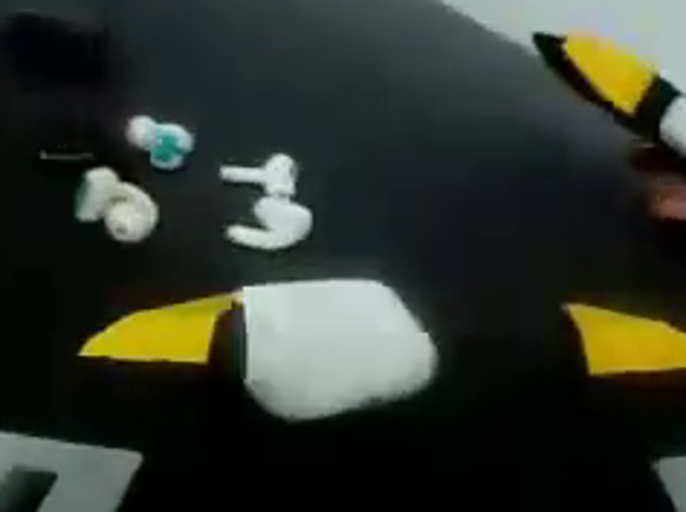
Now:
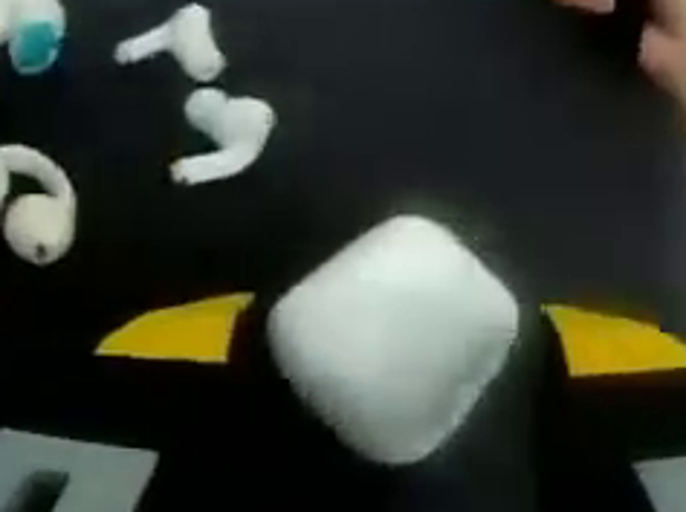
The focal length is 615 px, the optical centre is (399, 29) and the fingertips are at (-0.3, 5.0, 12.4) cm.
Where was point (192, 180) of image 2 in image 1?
[238, 240]
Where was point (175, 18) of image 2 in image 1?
[269, 162]
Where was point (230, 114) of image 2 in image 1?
[280, 212]
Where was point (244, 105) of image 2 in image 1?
[293, 209]
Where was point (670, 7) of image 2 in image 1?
out of view
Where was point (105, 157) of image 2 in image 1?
[189, 219]
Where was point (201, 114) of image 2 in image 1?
[262, 209]
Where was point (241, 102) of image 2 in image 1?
[292, 208]
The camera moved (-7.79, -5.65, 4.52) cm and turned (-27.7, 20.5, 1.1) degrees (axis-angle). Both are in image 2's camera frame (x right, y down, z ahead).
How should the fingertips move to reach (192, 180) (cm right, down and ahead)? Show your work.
In image 1: (238, 240)
Lens distortion: significant, but it mostly cancels in the depth
With the camera's turn undone = (238, 240) rotated by (27.7, -20.5, -1.1) degrees = (-20, -54)
Shift in y = -54 - 180 = -234 px
Pixels from centre = -54 - 29 = -83 px
Depth = (focal length · move down - pixels from centre · move ahead) / shift = (615 · (-5.65) - (-83) · 4.52) / (-234) = (-3474.75 - (-375.16)) / (-234) = -3099.59 / (-234) = 13.2 cm
Right of the camera ≈ -4.7 cm
Down from the camera ≈ 3.5 cm
From the fingertips = (right, down, depth) - fingertips = (-4.7, 3.5, 13.2) - (-0.3, 5.0, 12.4) = (-4.4, -1.5, 0.8) cm
If I closed now, would that point be between the fingertips? maybe
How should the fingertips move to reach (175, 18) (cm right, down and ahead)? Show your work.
In image 1: (269, 162)
Lens distortion: small
With the camera's turn undone = (269, 162) rotated by (27.7, -20.5, -1.1) degrees = (0, -143)
Shift in x = 0 - 175 = -175 px
Pixels from centre = 0 - 399 = -399 px
Depth = (focal length · move right - pixels from centre · move ahead) / shift = (615 · (-7.79) - (-399) · 4.52) / (-175) = (-4790.85 - (-1803.48)) / (-175) = -2987.37 / (-175) = 17.1 cm
Right of the camera ≈ -6.5 cm
Down from the camera ≈ -0.3 cm
From the fingertips = (right, down, depth) - fingertips = (-6.5, -0.3, 17.1) - (-0.3, 5.0, 12.4) = (-6.2, -5.3, 4.7) cm
If I closed now, would that point be between the fingertips? no
